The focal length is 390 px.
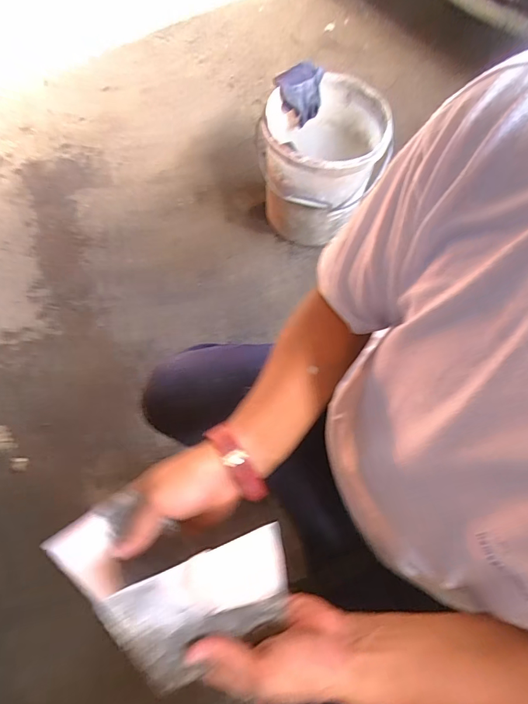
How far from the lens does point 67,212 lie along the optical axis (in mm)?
1126

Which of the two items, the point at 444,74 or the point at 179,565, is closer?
the point at 179,565

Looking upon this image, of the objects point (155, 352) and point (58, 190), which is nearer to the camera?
point (155, 352)

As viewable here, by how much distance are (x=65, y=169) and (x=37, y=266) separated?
1.149 feet

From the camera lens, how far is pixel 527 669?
314 millimetres

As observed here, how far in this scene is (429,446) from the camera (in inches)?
12.15

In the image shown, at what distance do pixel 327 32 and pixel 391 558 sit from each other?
6.116ft

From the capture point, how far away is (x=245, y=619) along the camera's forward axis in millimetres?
339

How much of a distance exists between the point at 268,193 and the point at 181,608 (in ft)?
3.144

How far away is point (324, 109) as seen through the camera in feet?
3.289

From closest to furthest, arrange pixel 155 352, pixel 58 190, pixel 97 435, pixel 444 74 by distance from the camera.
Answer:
pixel 97 435
pixel 155 352
pixel 58 190
pixel 444 74

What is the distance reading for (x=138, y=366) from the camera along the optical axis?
38.16 inches

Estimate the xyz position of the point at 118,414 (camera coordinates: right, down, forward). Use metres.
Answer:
(-0.339, 0.146, 0.914)

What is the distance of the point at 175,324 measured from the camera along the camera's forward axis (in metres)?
1.029

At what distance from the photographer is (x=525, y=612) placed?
0.287 meters

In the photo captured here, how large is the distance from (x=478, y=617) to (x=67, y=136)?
1520 mm

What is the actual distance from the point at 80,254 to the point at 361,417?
952mm

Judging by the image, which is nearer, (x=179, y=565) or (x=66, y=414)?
(x=179, y=565)

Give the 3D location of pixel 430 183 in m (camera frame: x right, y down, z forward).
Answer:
(0.111, -0.113, 0.263)

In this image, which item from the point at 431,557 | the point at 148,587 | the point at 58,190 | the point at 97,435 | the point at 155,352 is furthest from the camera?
the point at 58,190

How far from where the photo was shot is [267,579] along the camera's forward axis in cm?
34.5

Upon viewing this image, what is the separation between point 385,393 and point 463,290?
143mm

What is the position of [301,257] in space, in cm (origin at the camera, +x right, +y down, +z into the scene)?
(10.6, -27.1, 112.0)
